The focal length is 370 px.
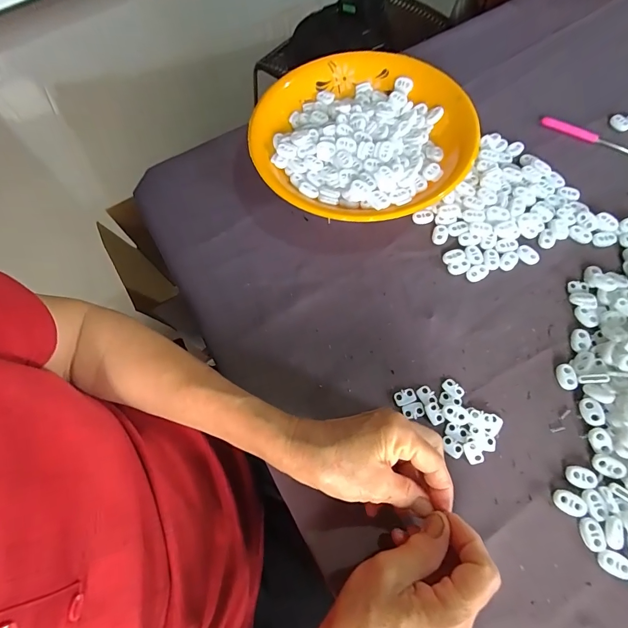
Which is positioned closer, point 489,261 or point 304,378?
point 304,378

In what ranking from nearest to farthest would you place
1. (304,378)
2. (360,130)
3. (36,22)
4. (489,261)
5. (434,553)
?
(434,553) < (304,378) < (489,261) < (360,130) < (36,22)

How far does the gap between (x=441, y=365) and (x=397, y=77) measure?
1.163 ft

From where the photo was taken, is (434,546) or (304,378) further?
(304,378)

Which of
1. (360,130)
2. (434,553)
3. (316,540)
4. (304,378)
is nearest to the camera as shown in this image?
(434,553)

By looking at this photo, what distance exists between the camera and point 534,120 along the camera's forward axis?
1.483 feet

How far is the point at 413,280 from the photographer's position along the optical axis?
1.206ft

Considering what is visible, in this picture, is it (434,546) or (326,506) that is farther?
(326,506)

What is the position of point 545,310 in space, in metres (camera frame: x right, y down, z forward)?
(0.220, -0.003, 0.347)

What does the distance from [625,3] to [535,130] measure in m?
0.290

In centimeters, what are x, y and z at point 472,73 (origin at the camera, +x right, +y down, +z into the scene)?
(21.0, -31.8, 49.0)

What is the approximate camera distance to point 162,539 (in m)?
0.266

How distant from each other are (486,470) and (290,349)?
0.195 m

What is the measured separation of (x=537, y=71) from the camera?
0.485 m

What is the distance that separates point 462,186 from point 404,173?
7.2 cm

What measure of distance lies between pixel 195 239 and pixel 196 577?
1.003ft

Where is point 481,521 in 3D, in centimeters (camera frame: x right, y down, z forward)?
(13.0, 16.1, 28.1)

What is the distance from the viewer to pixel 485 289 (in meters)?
0.359

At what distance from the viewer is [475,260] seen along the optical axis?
368 mm

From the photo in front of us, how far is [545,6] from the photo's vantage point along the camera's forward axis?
52.9cm

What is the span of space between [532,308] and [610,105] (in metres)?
0.309

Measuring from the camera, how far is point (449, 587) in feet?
0.697

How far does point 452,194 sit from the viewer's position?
0.394 m
